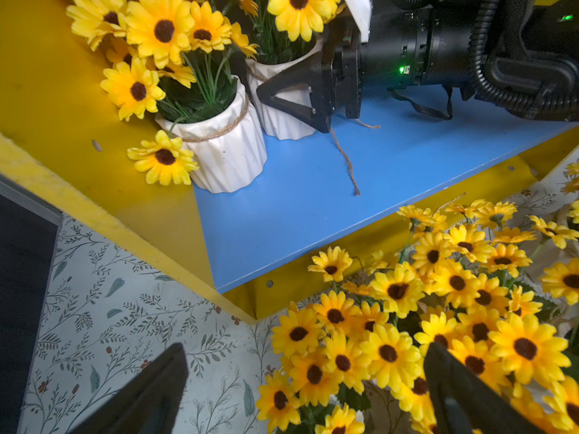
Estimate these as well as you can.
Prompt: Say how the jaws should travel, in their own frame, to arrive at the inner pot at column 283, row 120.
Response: You'd move 0.9 inches to the left, 2.2 inches up and 9.0 inches forward.

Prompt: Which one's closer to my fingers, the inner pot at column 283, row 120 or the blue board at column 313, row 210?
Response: Go with the blue board.

